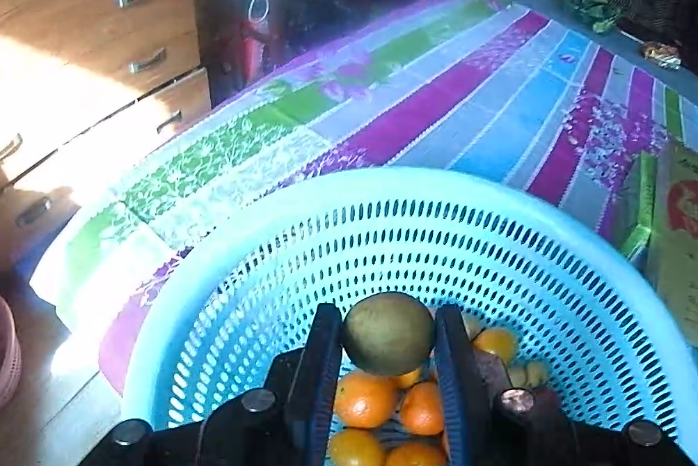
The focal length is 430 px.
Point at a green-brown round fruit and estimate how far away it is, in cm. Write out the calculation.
Pixel: (390, 329)
Edge pixels: (388, 292), (388, 375)
Apparent size = 375 − 292 = 83 px
True size ≈ 2.3 cm
Depth = focal length × true size ÷ apparent size = 430 × 2.3 ÷ 83 = 11.9 cm
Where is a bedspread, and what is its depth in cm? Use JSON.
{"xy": [475, 83], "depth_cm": 64.3}
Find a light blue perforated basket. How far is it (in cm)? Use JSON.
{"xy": [394, 216], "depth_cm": 31.7}
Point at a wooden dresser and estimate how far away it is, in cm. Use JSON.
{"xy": [42, 40], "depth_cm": 62.2}
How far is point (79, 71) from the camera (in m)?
0.751
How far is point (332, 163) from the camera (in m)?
0.470
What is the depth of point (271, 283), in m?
0.282
